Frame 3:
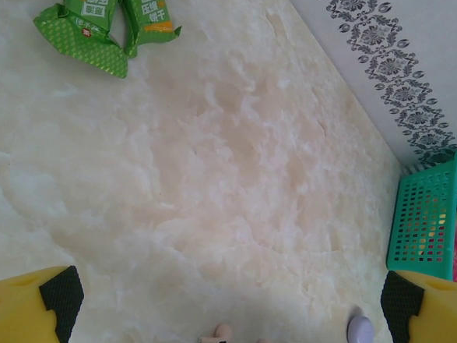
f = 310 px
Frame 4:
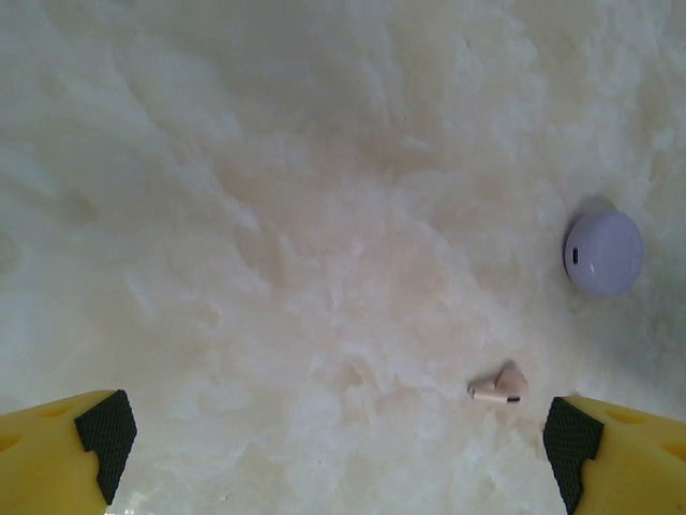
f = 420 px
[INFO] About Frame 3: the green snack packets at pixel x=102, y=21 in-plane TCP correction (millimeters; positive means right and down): [-97, -74]
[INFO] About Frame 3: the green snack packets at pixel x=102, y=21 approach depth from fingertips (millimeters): 183
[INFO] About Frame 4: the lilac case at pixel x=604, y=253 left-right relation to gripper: right
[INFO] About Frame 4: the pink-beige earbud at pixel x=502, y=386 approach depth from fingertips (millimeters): 96
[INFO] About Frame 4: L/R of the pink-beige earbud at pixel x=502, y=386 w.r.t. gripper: right
